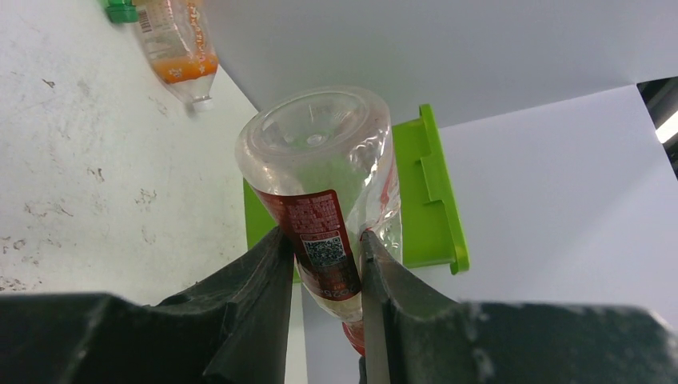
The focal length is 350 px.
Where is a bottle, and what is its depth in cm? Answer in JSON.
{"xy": [173, 20], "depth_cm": 45.5}
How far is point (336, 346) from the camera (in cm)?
85.2
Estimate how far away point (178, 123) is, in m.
0.522
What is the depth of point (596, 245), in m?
0.804
